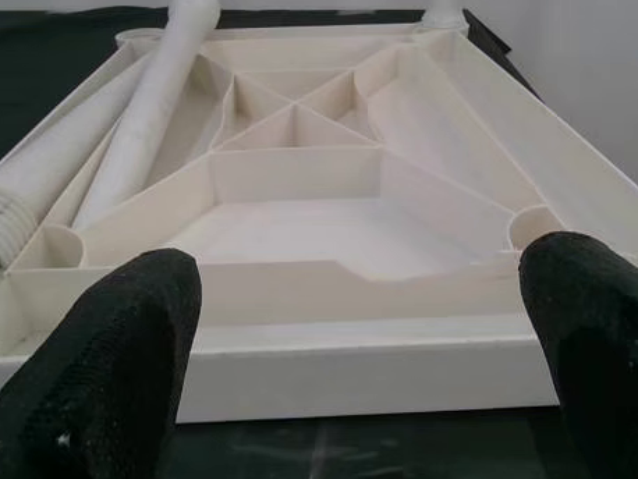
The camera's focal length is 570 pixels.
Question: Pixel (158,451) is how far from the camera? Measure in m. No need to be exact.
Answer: That's 0.08 m.

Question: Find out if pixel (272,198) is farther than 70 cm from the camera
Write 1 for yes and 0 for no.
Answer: 0

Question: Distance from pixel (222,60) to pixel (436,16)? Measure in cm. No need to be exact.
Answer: Estimated: 25 cm.

